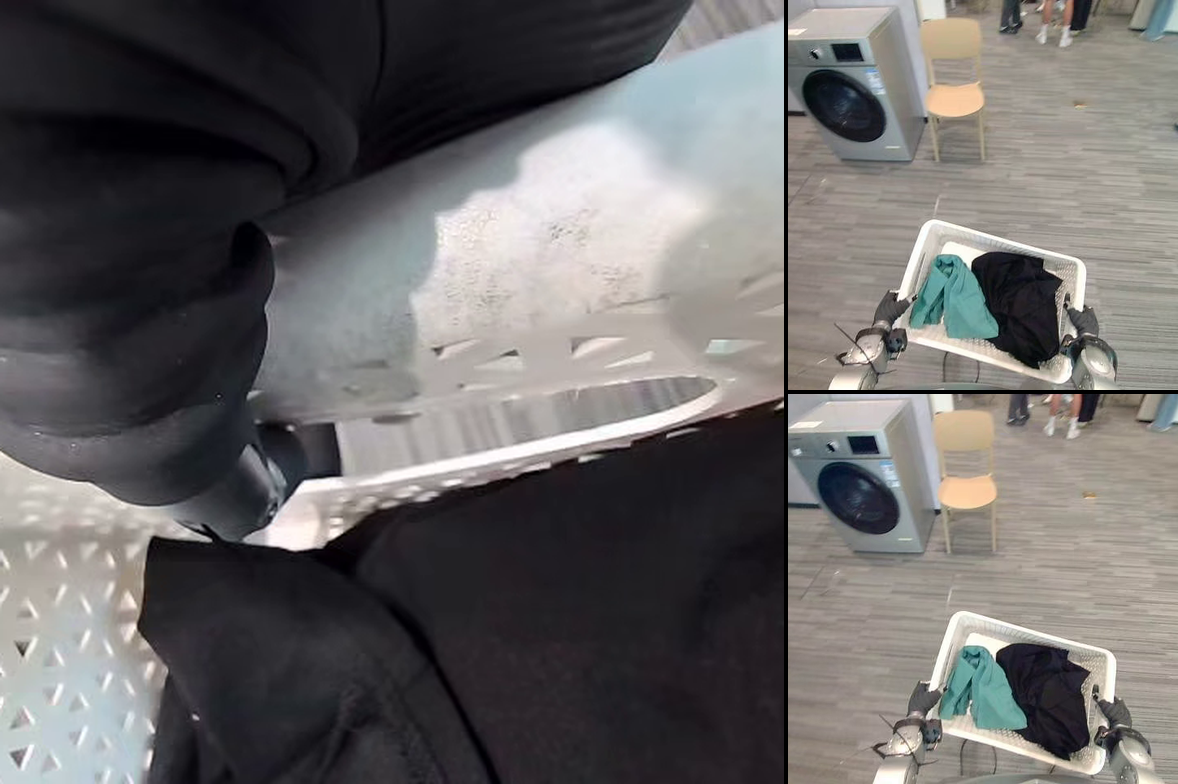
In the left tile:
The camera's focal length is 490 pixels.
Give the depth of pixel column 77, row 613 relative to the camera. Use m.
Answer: 0.161
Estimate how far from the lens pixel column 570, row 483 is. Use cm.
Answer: 13.5
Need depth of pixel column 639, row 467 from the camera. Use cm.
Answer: 12.5
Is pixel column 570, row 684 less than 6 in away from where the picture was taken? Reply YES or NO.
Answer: YES
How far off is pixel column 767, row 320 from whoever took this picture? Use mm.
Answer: 75
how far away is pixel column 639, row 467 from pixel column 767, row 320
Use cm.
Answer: 5.8
